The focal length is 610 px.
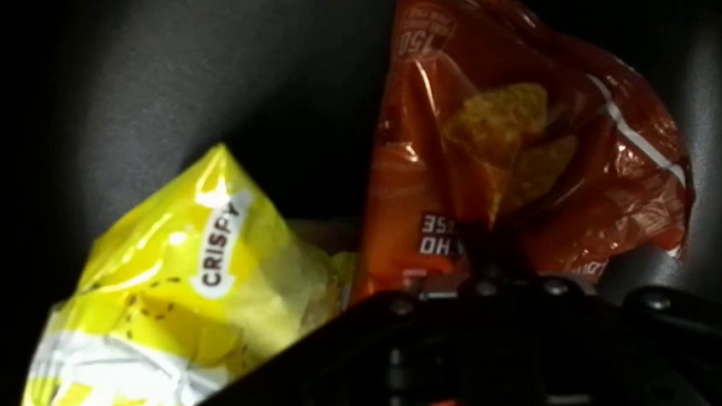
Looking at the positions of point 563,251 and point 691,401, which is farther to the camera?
point 563,251

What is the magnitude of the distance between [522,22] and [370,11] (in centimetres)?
5.3

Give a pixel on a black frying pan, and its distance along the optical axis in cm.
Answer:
(167, 44), 19.0 cm

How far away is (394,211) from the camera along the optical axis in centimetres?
16.4

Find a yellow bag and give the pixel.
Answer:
(185, 295)

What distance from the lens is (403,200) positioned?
6.44 inches

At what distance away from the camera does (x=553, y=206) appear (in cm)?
16.4

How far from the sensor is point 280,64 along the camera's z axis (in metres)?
0.200

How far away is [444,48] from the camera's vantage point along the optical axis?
16.4 centimetres

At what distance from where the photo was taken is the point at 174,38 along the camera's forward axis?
19.0 cm

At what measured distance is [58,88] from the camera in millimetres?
182

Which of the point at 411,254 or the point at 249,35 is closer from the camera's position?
the point at 411,254

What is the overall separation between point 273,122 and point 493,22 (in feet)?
0.259

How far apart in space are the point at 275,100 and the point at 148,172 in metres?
0.047

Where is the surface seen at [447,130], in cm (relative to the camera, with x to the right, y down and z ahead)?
(2.3, -1.9, 16.2)

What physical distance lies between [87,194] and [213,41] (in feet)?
0.207

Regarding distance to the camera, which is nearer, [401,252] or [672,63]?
[401,252]

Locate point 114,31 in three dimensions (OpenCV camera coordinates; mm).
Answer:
(-73, -51, 184)

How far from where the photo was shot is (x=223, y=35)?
19.3 centimetres
